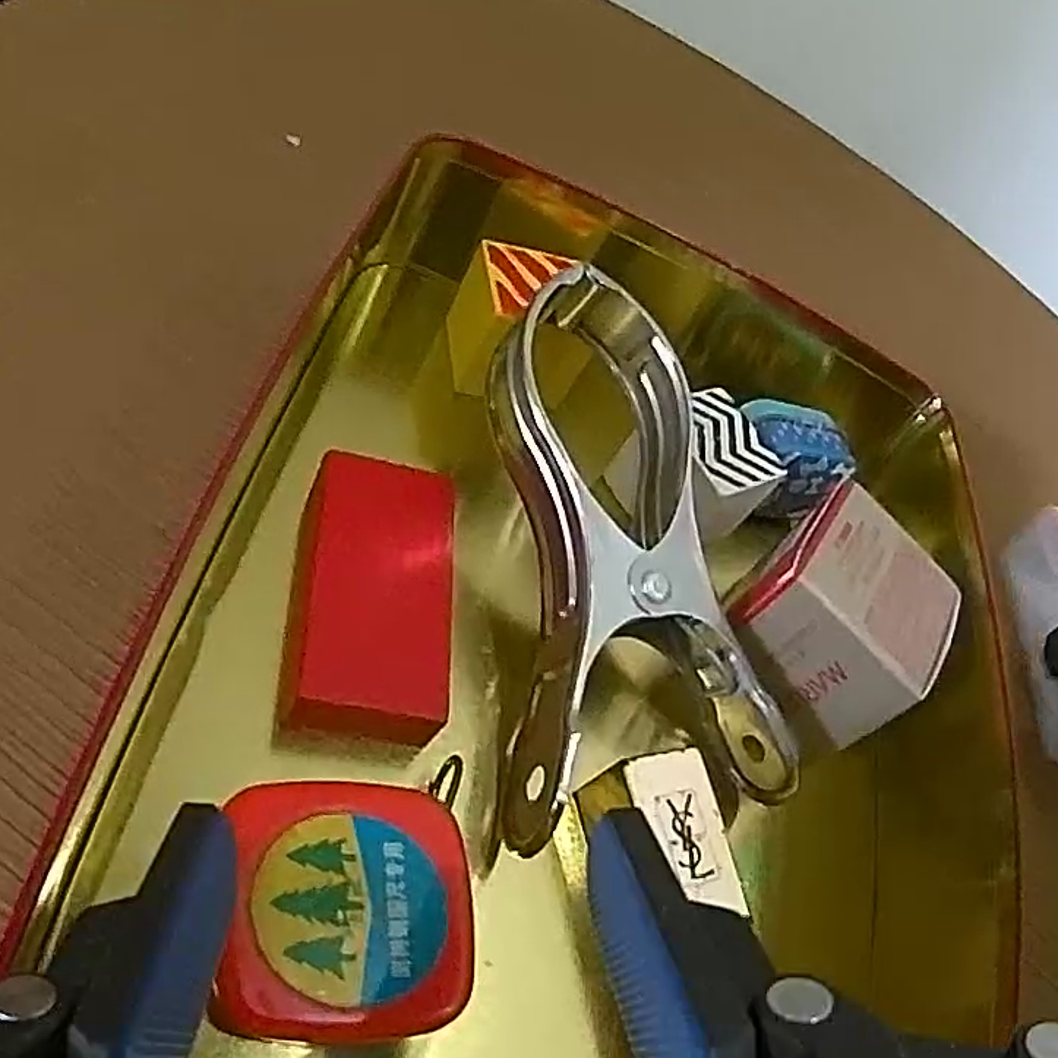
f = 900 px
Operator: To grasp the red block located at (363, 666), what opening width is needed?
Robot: Roughly 3.3 cm.
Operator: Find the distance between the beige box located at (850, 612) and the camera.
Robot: The depth is 18.3 cm.
